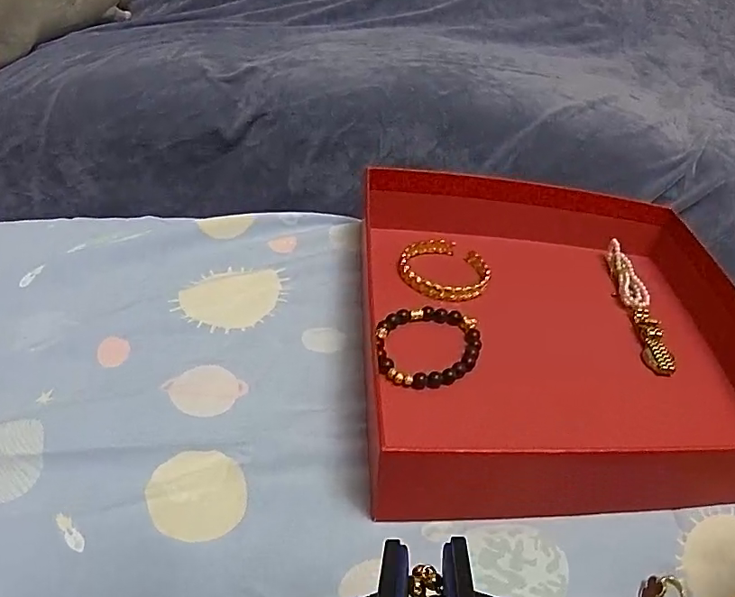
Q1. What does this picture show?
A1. A gripper is near an open red box holding a few pieces of jewelry, on a light blue cloth with a space pattern, with a grey-blue plush fabric behind it.

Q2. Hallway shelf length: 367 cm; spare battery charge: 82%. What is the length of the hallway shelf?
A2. 367 cm

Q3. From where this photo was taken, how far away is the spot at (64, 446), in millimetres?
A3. It's roughly 230 mm from the lens.

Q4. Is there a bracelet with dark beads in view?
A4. Yes, there is.

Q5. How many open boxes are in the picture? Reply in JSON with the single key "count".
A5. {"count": 1}

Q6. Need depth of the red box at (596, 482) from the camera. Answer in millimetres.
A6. It's about 207 mm away.

